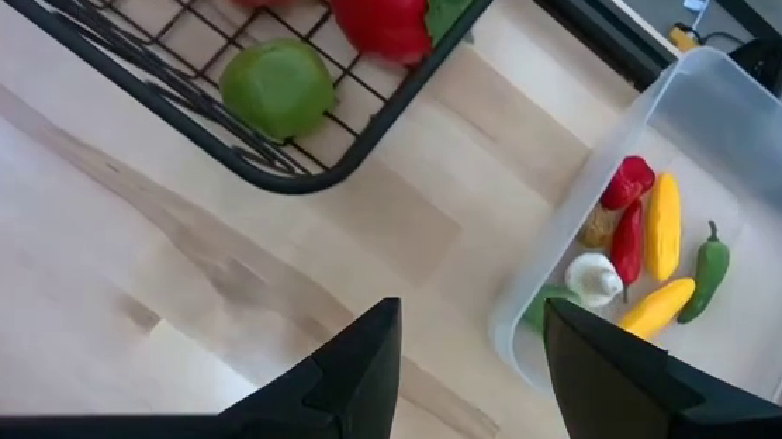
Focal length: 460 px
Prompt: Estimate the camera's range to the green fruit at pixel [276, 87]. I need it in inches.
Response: 8.2

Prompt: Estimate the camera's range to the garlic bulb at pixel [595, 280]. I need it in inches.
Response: 9.8

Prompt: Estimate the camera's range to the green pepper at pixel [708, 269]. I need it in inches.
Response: 10.6

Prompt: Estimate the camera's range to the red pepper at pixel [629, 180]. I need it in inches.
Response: 10.0

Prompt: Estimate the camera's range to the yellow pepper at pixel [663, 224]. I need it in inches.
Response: 10.4

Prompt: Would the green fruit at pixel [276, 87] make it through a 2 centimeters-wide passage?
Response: no

